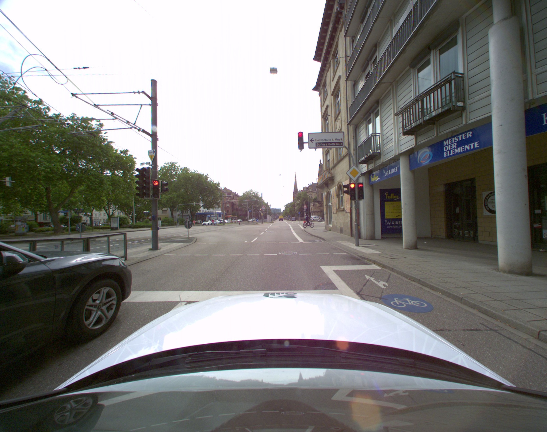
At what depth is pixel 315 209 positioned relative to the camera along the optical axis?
236ft

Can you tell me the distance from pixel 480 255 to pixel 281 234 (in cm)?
1374

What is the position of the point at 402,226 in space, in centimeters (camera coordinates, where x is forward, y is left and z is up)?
(853, -523, -48)

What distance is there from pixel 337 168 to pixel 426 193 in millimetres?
6278

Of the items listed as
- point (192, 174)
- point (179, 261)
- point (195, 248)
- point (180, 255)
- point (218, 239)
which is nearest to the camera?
point (179, 261)

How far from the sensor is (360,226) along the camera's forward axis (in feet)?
41.3

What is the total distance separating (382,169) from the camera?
1044 cm

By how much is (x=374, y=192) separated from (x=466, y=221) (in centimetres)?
448

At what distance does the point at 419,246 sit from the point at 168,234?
2050cm

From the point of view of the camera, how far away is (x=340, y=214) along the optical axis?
15972 millimetres

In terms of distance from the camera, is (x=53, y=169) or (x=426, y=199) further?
(x=53, y=169)

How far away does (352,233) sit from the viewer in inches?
529

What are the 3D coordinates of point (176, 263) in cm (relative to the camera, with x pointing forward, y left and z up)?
(673, 331, -158)

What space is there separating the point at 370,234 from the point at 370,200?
1.96 m

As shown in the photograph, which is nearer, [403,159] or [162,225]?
[403,159]

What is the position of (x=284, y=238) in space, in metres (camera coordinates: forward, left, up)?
(15.08, -0.50, -1.68)

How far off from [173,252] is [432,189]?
1411 centimetres

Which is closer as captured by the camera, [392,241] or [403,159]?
[403,159]

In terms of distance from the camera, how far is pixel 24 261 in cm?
179

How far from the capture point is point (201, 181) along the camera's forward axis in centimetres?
6746

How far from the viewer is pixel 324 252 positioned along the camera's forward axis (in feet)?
27.3

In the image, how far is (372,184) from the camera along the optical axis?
12.1m

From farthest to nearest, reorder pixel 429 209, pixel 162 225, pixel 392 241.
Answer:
pixel 162 225 → pixel 429 209 → pixel 392 241
